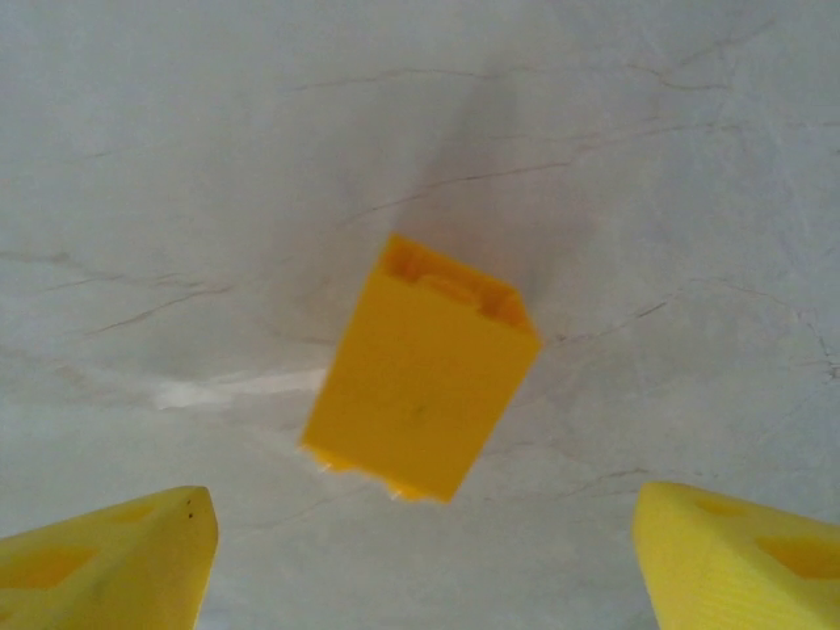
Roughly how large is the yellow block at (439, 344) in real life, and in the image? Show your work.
Physical span: about 4.8 cm
Edge pixels: (379, 477), (474, 269)
Span in pixels = sqrt((474 - 379)^2 + (477 - 269)^2) = 229 px
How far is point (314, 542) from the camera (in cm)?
14.5
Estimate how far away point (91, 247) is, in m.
0.118
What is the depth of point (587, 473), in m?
0.133
